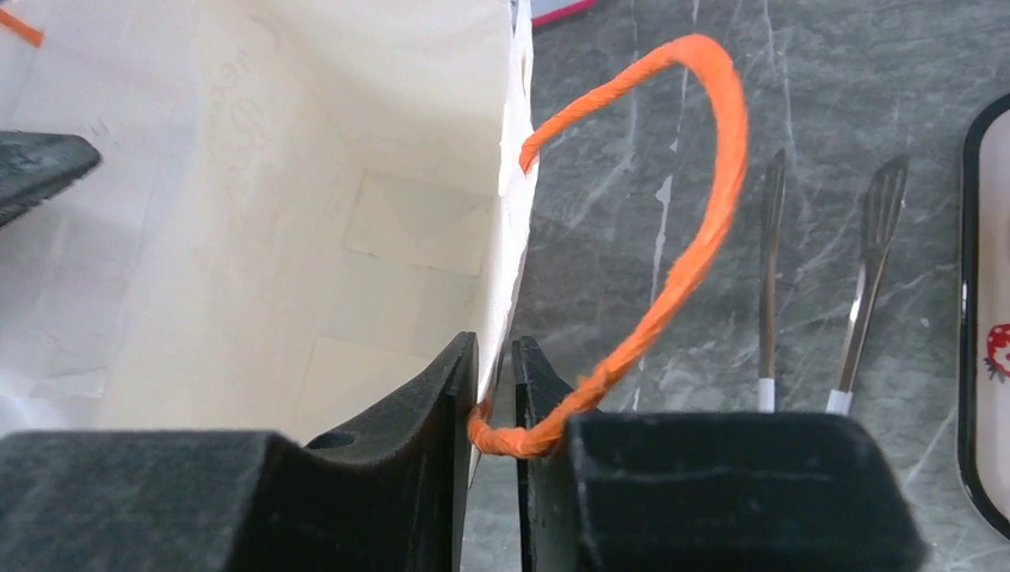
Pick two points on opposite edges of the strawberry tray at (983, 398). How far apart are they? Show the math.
Physical size ≈ 23.6 cm
Opposite edges: (983, 110), (983, 516)
Size in the image = 516 − 110 = 406 px
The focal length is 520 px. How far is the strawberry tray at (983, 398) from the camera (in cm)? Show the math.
Depth = focal length × physical size ÷ size in the image = 520 × 23.6 ÷ 406 = 30.2 cm
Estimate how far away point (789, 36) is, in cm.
37.5
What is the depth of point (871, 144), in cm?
34.2
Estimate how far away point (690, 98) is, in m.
0.389
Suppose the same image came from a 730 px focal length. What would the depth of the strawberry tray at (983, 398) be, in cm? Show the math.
Depth = focal length × physical size ÷ size in the image = 730 × 23.6 ÷ 406 = 42.4 cm
